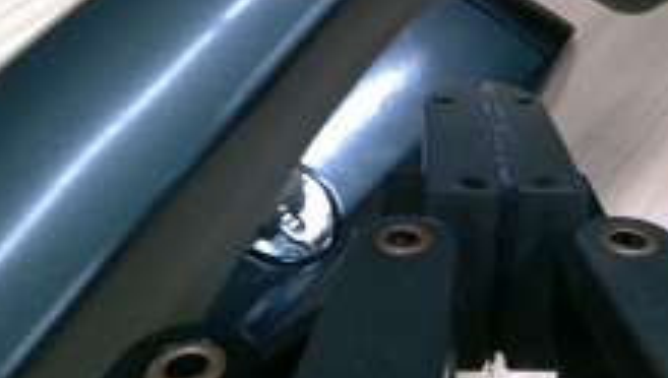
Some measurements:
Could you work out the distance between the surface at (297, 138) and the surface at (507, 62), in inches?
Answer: approx. 3.7 in
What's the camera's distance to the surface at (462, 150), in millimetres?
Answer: approx. 91 mm
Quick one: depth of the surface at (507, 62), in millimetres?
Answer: approx. 178 mm
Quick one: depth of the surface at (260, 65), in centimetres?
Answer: approx. 9.0 cm
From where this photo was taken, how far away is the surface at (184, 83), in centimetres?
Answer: approx. 8.9 cm
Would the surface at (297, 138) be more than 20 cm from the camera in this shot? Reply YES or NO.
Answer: NO
